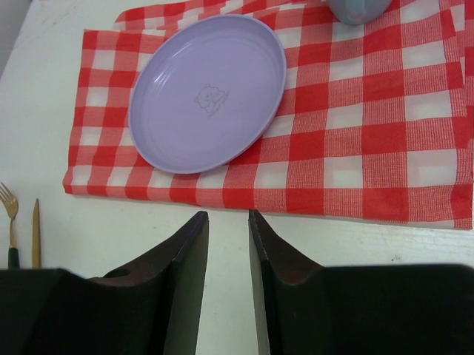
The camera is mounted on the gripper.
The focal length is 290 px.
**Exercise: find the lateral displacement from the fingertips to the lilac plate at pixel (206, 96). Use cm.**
For the lilac plate at pixel (206, 96): 3 cm left.

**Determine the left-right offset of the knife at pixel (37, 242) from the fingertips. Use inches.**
Maybe 11 in left.

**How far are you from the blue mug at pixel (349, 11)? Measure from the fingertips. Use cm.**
Close to 25 cm.

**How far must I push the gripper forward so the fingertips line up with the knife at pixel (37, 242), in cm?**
11 cm from the fingertips.

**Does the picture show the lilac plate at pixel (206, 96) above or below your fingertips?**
In the picture, the lilac plate at pixel (206, 96) is above the fingertips.

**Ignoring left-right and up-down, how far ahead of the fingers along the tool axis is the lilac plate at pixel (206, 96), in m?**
Around 0.22 m forward.

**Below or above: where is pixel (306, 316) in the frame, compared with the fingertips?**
Pixel (306, 316) appears below the fingertips in the frame.

